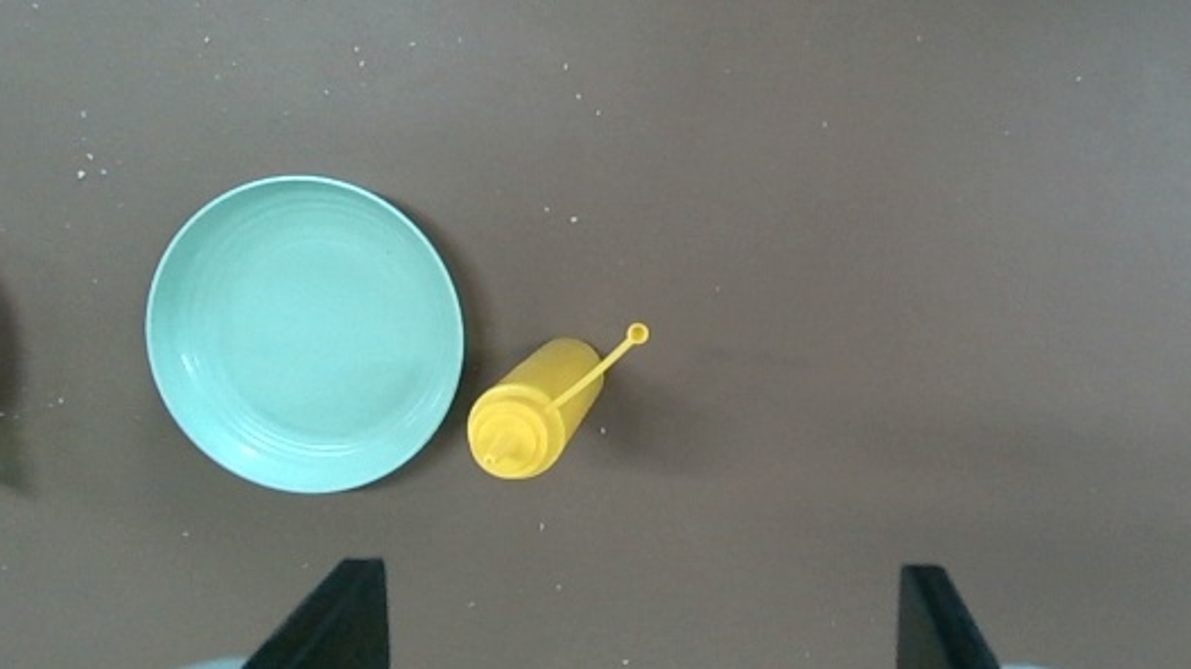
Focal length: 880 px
<question>With sorted(objs, key=lambda o: o.x), would the mint-green plate near (x=303, y=313) appear before or after a detection at the image's centre column?
A: after
B: before</question>
<answer>B: before</answer>
<question>If this photo were rotated 180 degrees, which side would the mint-green plate near (x=303, y=313) be on, right or left?
A: right
B: left</question>
<answer>A: right</answer>
